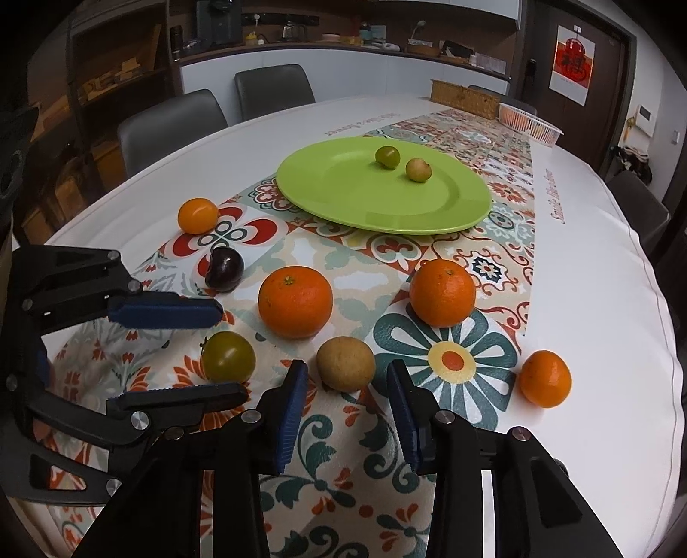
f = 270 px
Please state which is smaller in reality, the small orange at x=294, y=297 or the tan round fruit at x=347, y=365.
=> tan round fruit
The orange tomato at x=196, y=217 is where the tan round fruit at x=347, y=365 has to end up. Which way does it move, left or right?
=> left
For the green plate at x=335, y=179 to end up at the orange tomato at x=196, y=217, does it shift right or left?
=> left
If the robot picked up the green plate at x=335, y=179, which way would it have to carry it in the image to reach the tan round fruit at x=347, y=365, down or up?
=> down
